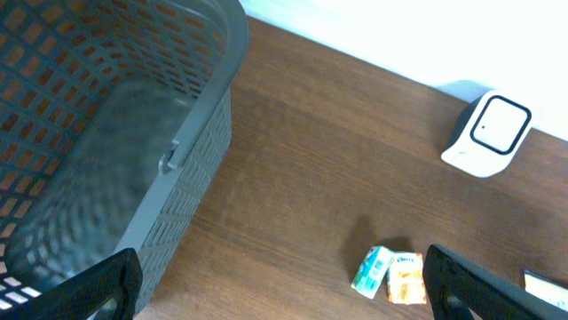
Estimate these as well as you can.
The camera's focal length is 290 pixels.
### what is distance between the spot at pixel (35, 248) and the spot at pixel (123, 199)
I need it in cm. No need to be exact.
15 cm

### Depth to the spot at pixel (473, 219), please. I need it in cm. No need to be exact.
51 cm

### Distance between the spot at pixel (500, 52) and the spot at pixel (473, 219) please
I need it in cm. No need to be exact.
28 cm

